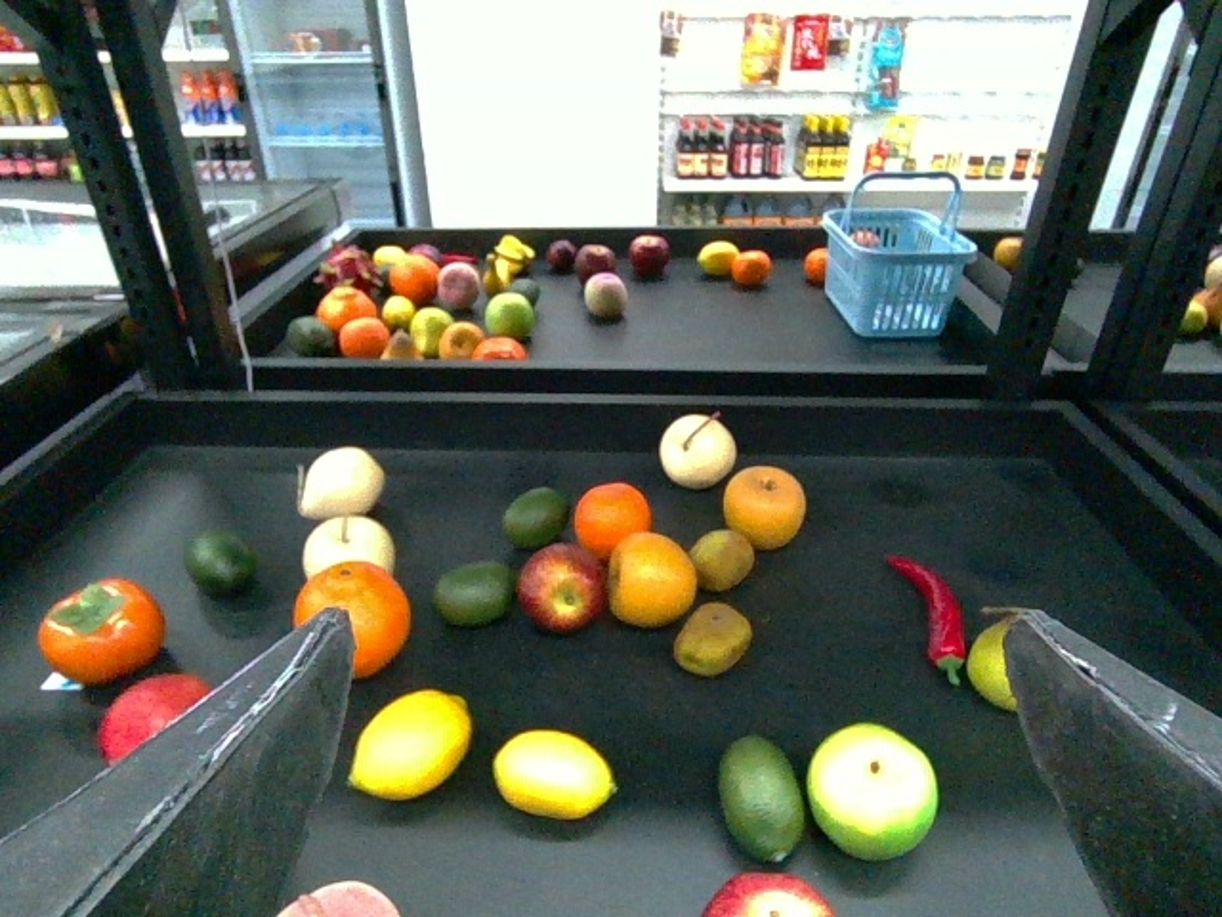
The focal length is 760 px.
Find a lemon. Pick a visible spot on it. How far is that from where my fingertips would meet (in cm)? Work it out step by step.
Where the fingertips would meet: pixel (671, 638), depth ≈ 10.0 cm
Lemon: pixel (556, 774), depth ≈ 52.4 cm
Ahead = object depth - fingertip depth = 52.4 - 10.0 = 42.4 cm
Right of the fingertips ≈ -4.6 cm
Down from the fingertips ≈ 19.0 cm
Total distance = sqrt(ahead^2 + right^2 + down^2) = sqrt(42.4^2 + (-4.6)^2 + 19.0^2) = 46.7 cm
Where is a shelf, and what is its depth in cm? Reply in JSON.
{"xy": [841, 575], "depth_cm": 76.1}
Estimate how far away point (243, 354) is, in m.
1.046
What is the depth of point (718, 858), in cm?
51.4
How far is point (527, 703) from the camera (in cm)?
62.7
